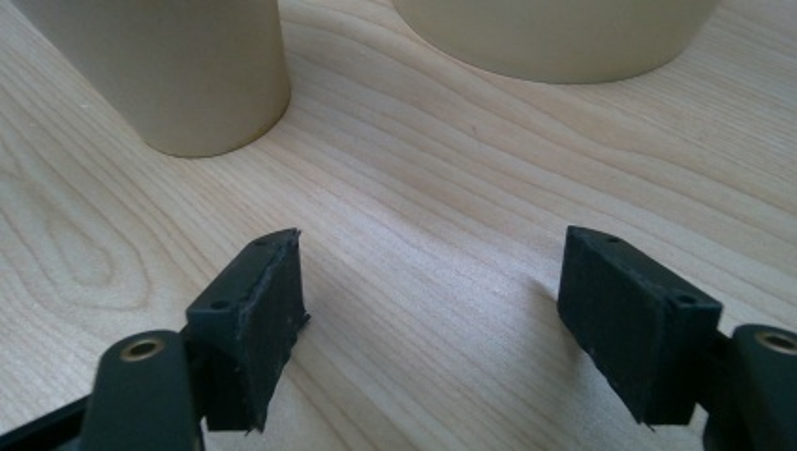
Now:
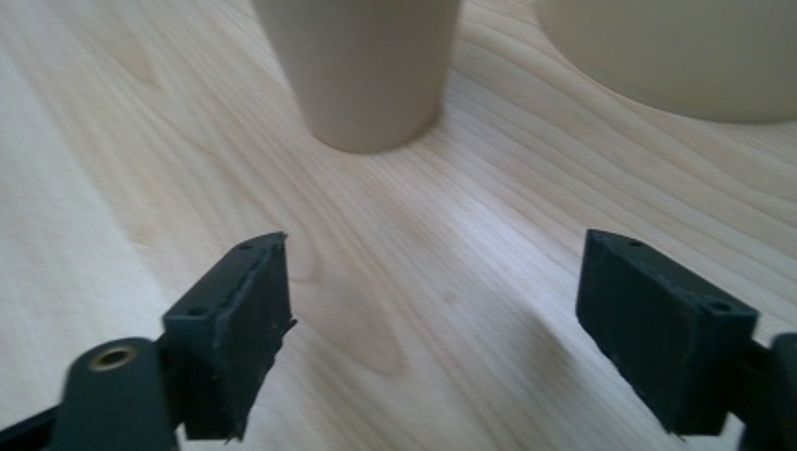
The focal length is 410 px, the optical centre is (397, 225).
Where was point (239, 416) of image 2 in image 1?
on the gripper
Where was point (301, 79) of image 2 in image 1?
[98, 79]
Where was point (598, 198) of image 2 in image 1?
[454, 172]
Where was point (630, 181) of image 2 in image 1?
[485, 151]
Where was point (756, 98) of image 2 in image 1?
[592, 57]
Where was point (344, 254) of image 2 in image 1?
[181, 271]
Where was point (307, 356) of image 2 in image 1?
hidden
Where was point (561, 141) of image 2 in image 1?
[415, 119]
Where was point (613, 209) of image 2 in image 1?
[470, 182]
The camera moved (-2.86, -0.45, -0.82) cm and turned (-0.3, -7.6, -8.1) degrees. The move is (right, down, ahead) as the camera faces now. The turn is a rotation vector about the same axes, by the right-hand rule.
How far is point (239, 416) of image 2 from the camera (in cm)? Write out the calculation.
Match in image 1: it moves with the camera, so can't triangulate
Depth ≈ 6.4 cm
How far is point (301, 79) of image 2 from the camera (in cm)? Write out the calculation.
Match in image 1: (98, 79)
Lens distortion: small
Corrected for the turn = (98, 79) rotated by (0.3, 7.6, 8.1) degrees = (195, 54)
Disparity in x = 195 - 301 = -106 px
Pixels from centre = 195 - 397 = -202 px
Depth = (focal length * move right - pixels from centre * move ahead) / disparity = (410 * (-2.86) - (-202) * (-0.82)) / (-106) = (-1172.6 - 165.64) / (-106) = -1338.24 / (-106) = 12.6 cm
